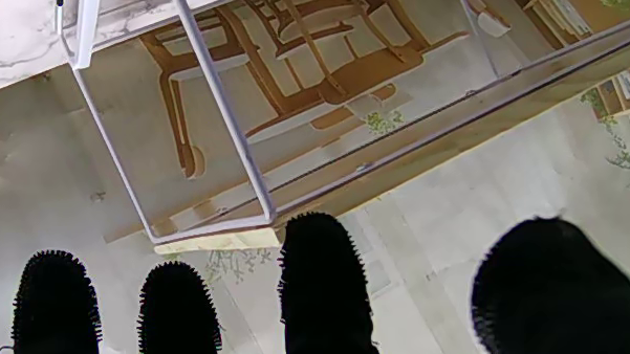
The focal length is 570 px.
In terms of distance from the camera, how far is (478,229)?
86.1cm

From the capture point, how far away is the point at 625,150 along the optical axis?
101.5 cm

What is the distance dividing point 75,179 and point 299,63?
0.377 m

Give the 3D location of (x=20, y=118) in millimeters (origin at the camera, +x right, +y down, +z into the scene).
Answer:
(-366, -74, 668)

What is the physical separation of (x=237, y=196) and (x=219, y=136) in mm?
92

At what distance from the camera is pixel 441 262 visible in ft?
2.698

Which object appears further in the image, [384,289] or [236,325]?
[384,289]

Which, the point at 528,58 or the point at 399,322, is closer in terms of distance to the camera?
the point at 399,322

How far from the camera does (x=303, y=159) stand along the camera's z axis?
81.6 cm

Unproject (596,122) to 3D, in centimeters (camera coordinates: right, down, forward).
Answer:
(43.5, -8.4, 101.0)

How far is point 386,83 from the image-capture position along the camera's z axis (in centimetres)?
91.1

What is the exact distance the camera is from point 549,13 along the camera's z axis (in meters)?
1.067

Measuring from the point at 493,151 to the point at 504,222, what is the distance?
10.7cm

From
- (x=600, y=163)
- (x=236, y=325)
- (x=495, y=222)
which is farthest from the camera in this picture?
(x=600, y=163)

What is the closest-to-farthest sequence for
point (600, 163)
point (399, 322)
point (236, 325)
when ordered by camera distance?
point (236, 325) < point (399, 322) < point (600, 163)

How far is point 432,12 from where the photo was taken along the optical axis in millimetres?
994

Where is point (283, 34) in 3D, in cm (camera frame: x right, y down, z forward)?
(-5.1, -21.2, 87.7)

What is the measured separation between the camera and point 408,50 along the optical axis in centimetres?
94.8

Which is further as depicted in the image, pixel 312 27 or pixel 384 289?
pixel 312 27

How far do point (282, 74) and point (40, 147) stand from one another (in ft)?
1.197

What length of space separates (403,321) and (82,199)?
1.455ft

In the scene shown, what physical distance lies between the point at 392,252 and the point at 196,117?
0.323 meters

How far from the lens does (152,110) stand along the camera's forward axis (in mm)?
758
